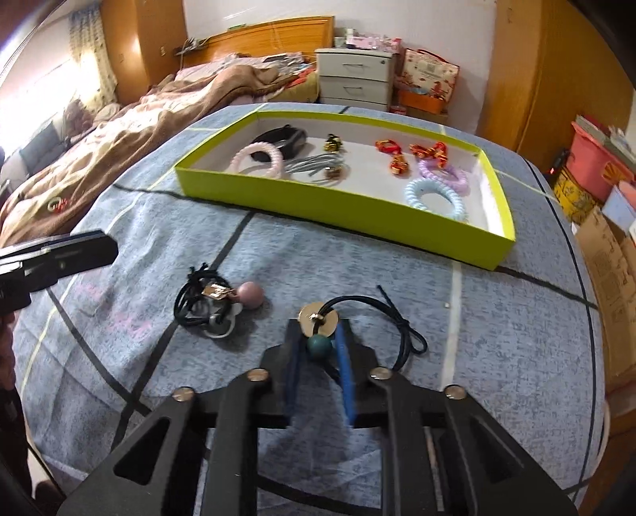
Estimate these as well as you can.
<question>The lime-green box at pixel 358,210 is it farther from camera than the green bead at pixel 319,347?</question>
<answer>Yep</answer>
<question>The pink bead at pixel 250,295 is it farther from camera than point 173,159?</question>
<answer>Nope</answer>
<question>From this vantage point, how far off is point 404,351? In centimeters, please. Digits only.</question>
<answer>11.5</answer>
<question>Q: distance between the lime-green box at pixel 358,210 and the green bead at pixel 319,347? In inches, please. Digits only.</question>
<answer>3.4</answer>
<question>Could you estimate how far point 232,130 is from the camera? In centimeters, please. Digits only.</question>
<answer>23.8</answer>
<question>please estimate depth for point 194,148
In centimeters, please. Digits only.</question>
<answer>27.5</answer>
